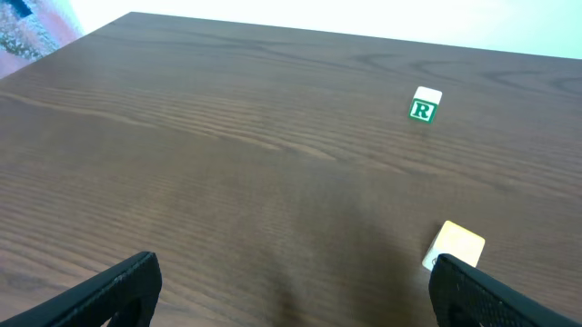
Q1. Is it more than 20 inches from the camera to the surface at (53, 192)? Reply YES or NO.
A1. NO

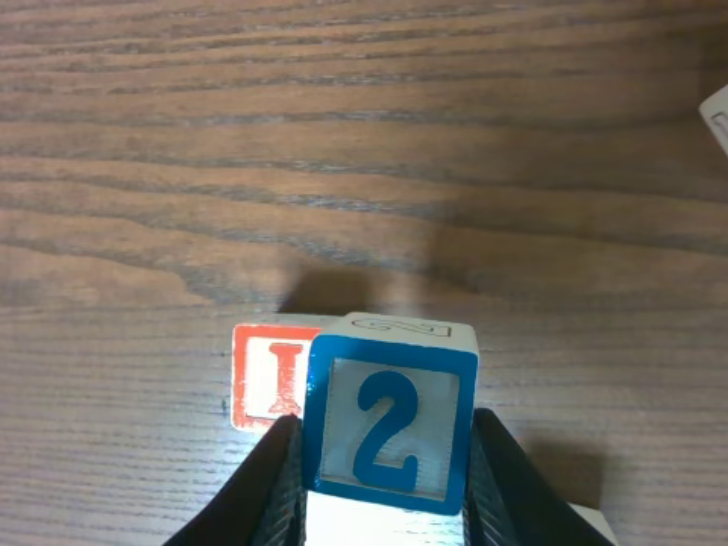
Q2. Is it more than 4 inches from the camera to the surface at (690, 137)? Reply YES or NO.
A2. YES

